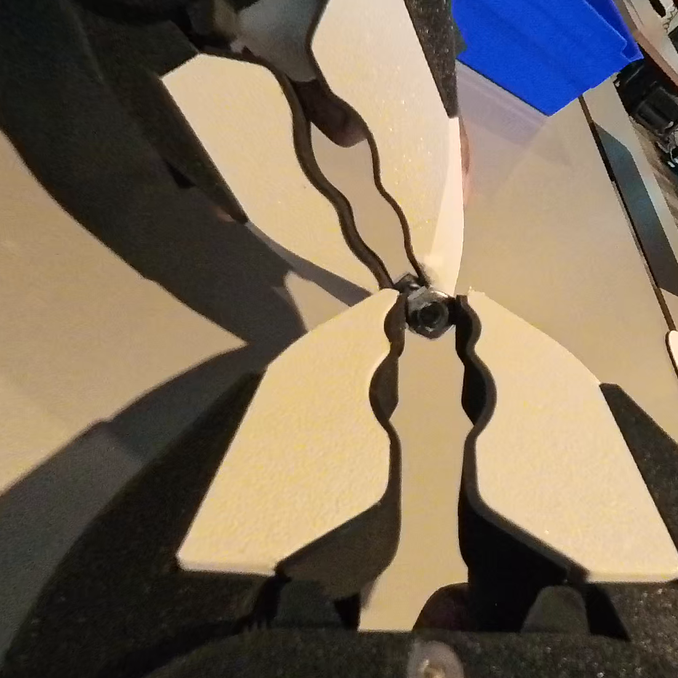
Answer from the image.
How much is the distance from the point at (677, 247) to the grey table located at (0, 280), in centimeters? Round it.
About 69 cm, straight-line.
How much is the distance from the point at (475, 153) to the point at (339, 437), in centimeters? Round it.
About 35 cm, straight-line.
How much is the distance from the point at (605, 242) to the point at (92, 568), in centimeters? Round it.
About 50 cm, straight-line.
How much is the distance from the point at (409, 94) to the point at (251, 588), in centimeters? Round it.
About 12 cm, straight-line.
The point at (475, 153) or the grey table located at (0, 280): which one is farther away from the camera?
The point at (475, 153), by depth.
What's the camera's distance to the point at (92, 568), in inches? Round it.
It's 3 in away.
